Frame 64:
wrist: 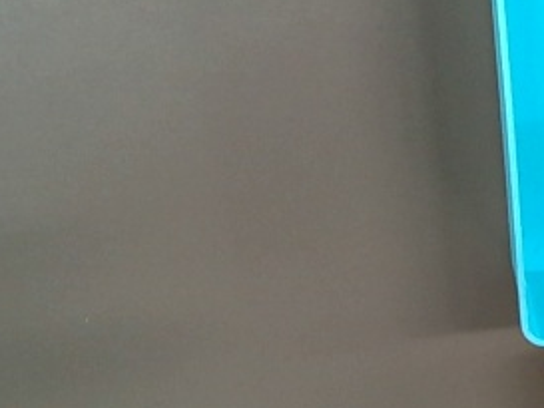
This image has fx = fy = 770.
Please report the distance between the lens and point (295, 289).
22.2 inches
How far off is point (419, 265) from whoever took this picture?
21.5 inches
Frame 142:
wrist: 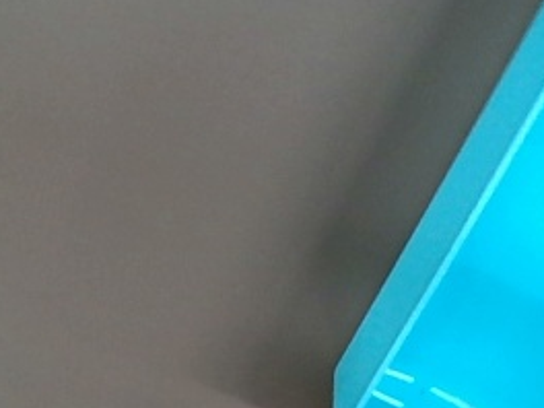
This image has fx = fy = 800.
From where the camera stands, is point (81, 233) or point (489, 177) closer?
point (489, 177)
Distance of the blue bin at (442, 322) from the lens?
20.8 inches
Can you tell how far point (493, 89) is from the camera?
19.4 inches
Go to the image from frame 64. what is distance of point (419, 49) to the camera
20.1 inches
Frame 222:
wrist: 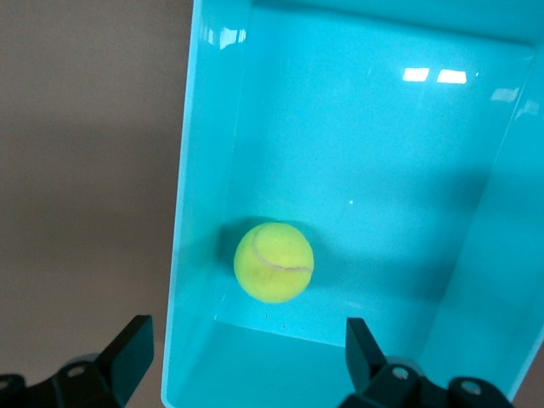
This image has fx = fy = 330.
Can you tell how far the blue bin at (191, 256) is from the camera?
9.2 inches
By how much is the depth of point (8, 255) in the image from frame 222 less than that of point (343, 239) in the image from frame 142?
7.3 inches
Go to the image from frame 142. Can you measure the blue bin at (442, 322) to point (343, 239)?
3.4 inches
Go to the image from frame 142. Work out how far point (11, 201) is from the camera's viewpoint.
19.6 inches
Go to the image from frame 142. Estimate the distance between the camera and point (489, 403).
21.4 inches
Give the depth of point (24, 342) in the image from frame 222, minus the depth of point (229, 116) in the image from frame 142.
-5.3 inches
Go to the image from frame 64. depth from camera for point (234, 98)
21.2 inches
